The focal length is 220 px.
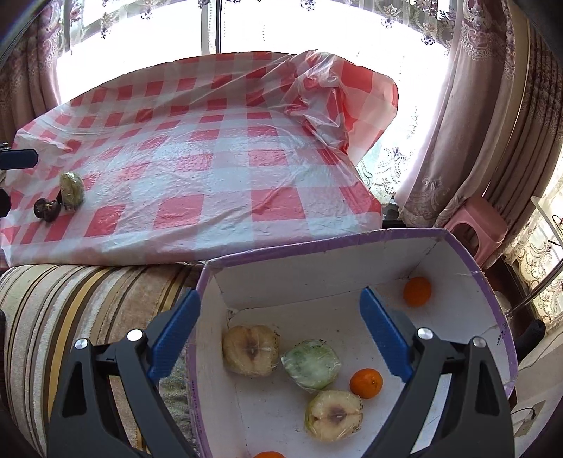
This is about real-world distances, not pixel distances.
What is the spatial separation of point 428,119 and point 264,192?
970mm

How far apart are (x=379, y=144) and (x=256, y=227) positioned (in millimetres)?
952

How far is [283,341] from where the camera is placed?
0.785 feet

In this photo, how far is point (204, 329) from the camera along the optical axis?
0.160 metres

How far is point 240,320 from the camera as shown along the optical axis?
25.3cm

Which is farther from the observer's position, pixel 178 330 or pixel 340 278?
pixel 340 278

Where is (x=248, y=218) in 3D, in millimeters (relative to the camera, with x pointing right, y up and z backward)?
(-34, 13, -223)

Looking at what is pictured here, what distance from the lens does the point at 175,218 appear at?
0.718ft

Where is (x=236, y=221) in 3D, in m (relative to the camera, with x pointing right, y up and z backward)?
(-0.046, 0.011, -0.220)

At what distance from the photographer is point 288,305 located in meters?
0.273

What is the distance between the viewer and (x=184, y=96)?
1.640 ft

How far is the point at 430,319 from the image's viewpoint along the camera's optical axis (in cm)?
25.3

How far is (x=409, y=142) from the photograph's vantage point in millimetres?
848

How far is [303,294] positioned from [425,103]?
0.989 meters

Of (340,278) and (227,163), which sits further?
(227,163)

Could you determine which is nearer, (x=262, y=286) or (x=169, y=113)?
(x=262, y=286)

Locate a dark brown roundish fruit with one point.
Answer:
(47, 209)

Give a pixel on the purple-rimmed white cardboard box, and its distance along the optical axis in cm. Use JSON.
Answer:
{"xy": [352, 242], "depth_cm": 21.3}

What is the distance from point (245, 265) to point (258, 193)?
0.313 ft
